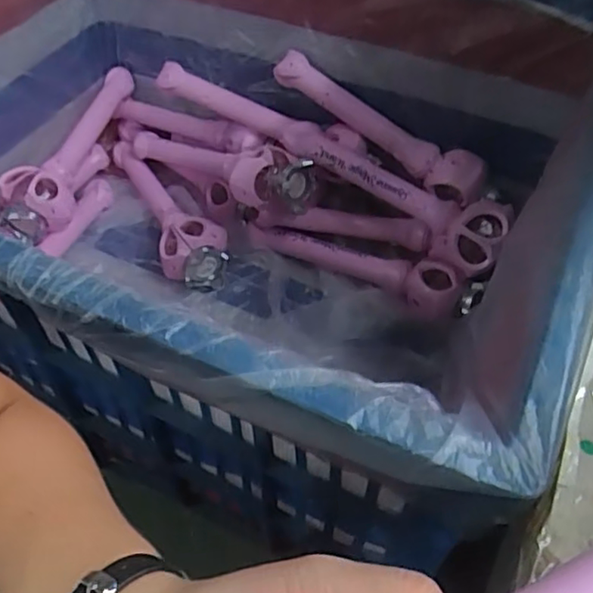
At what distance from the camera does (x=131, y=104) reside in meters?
1.03

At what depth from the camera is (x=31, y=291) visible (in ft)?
1.28

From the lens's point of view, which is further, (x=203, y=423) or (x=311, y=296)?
(x=311, y=296)

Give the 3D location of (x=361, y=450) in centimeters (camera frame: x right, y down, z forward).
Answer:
(3.6, 8.7, 33.9)

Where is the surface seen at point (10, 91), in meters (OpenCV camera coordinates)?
(-0.405, -0.290, 0.854)

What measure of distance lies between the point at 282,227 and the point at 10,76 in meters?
0.44

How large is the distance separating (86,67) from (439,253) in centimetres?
63.0

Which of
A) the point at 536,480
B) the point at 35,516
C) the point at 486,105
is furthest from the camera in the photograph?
the point at 486,105

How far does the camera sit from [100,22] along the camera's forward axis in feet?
3.12

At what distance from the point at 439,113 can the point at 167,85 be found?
1.325ft

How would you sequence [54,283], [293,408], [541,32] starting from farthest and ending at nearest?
[541,32], [54,283], [293,408]

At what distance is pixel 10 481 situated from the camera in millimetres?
252

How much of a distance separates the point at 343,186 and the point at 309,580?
0.79 m

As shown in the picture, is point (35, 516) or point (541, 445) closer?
point (35, 516)

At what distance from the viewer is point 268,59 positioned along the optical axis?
2.876 ft

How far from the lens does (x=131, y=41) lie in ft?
3.19

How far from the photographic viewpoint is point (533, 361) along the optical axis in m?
0.36

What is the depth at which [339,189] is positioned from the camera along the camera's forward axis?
3.026ft

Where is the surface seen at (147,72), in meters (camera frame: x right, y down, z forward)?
(-0.249, -0.375, 1.010)

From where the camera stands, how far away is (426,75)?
79.5cm

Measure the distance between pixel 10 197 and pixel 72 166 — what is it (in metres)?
0.15

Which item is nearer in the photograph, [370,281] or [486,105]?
[486,105]

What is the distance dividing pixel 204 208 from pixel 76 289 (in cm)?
58.4
